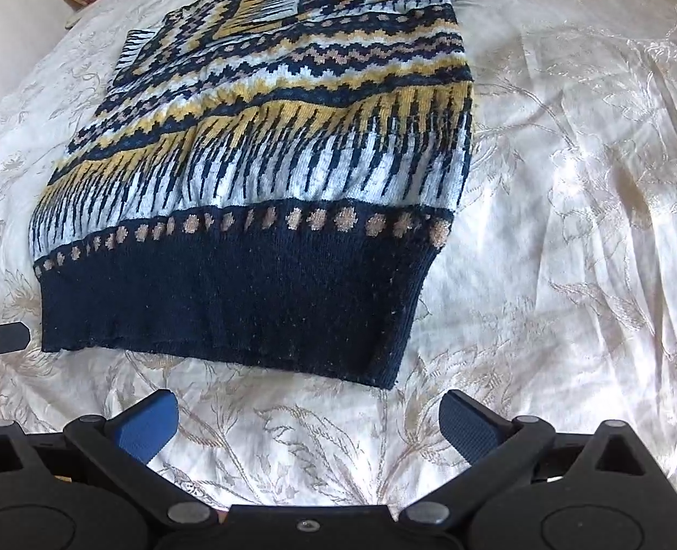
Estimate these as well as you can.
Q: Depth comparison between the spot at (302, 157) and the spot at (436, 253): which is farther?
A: The spot at (302, 157).
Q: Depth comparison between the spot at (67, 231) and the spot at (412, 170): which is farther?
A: The spot at (67, 231).
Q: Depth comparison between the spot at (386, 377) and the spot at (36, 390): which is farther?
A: The spot at (36, 390).
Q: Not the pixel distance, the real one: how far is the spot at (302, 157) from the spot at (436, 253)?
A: 9.1 cm.
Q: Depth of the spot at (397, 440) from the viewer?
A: 17.2 cm.
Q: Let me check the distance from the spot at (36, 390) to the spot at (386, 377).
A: 28.0 cm.
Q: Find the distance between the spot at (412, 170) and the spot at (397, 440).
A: 13.3 cm.
